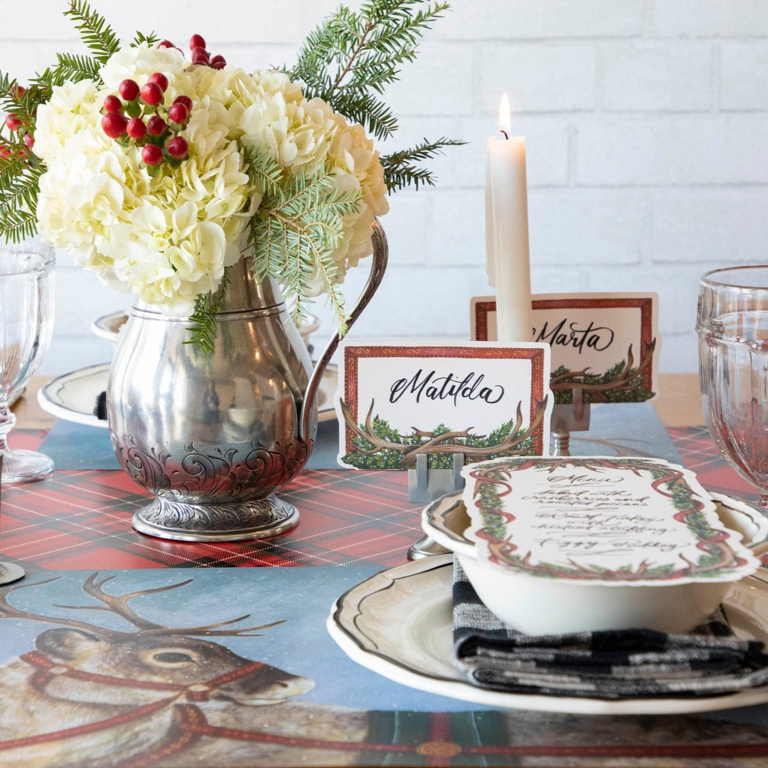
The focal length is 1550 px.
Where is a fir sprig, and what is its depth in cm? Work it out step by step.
Pixel: (303, 237)
Opposite edges: (296, 322), (307, 174)
Span in the image = sqrt((307 - 296)^2 + (322 - 174)^2) = 148 px
Physical span: about 8.1 cm
Depth = focal length * physical span / span in the image = 1550 * 8.1 / 148 = 84.8 cm
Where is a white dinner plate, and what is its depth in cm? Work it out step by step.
Pixel: (95, 378)
Opposite edges: (38, 395), (335, 392)
Span in the image = sqrt((335 - 38)^2 + (395 - 392)^2) = 297 px
Physical span: about 23.4 cm
Depth = focal length * physical span / span in the image = 1550 * 23.4 / 297 = 122.1 cm
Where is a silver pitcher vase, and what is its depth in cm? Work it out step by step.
Pixel: (219, 412)
Opposite edges: (158, 534), (376, 221)
Span in the image = sqrt((376 - 158)^2 + (534 - 221)^2) = 381 px
Physical span: about 22.6 cm
Depth = focal length * physical span / span in the image = 1550 * 22.6 / 381 = 91.9 cm
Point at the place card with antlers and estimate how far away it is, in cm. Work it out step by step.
Pixel: (441, 402)
Opposite edges: (336, 408), (550, 395)
Span in the image = sqrt((550 - 336)^2 + (408 - 395)^2) = 214 px
Physical span: about 12.7 cm
Depth = focal length * physical span / span in the image = 1550 * 12.7 / 214 = 92.0 cm
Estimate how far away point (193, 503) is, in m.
0.938
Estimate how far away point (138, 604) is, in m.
0.828
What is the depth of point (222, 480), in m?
0.915
